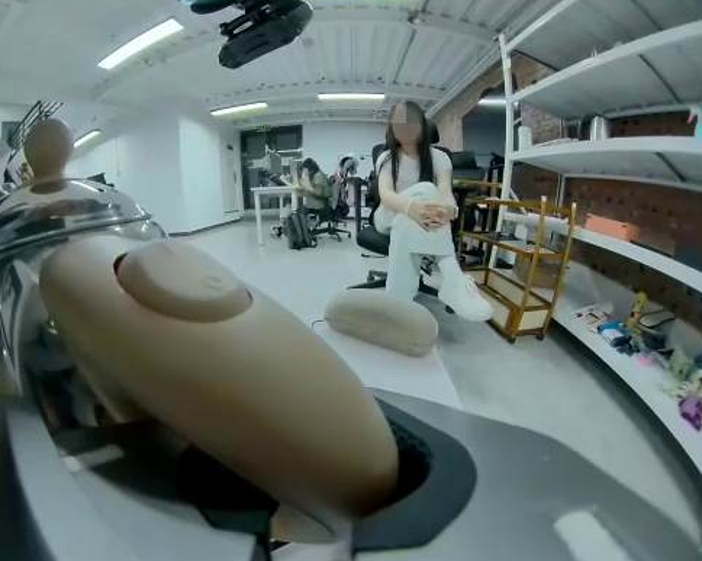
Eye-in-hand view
Question: What's the 3D distance the spot at pixel (257, 144) to the spot at pixel (412, 377)?
Answer: 564 cm

Question: How far is the spot at pixel (251, 171) from the spot at pixel (244, 94)?
Answer: 172 cm

Question: Next: depth of the spot at pixel (257, 144) minus depth of the spot at pixel (412, 377).
Answer: 406 cm

Question: Give the depth of the spot at pixel (431, 136) relative to the camera.
Answer: 114 cm

Question: Quick one: depth of the spot at pixel (251, 171)?
Answer: 453 cm

